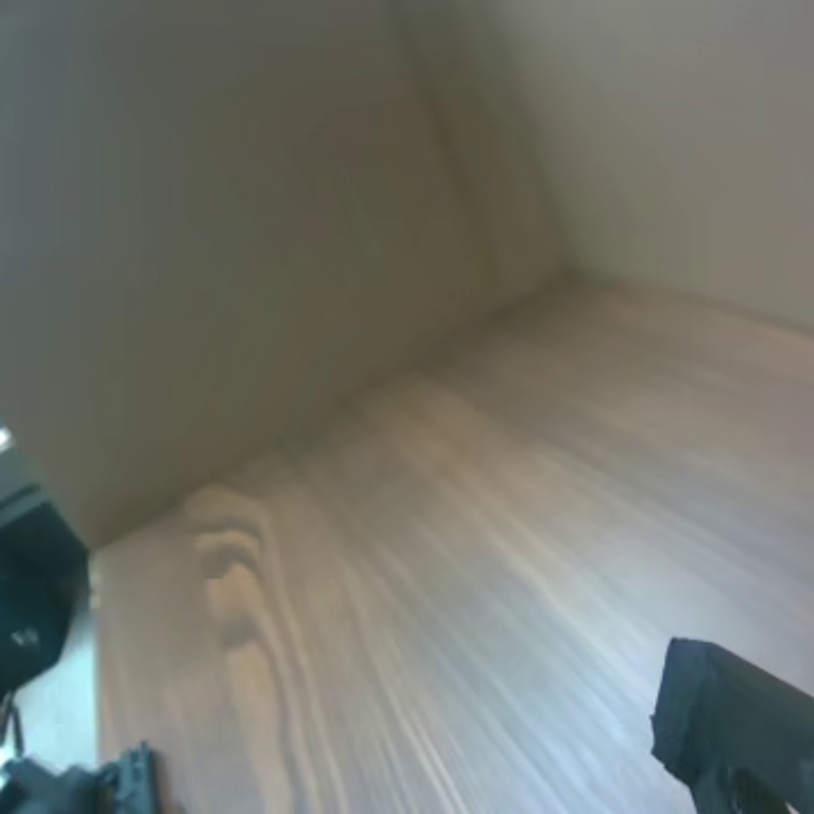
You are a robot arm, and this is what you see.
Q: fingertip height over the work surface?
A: 40 centimetres.
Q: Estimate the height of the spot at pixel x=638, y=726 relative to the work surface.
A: 0 centimetres.
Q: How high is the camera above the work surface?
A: 47 centimetres.
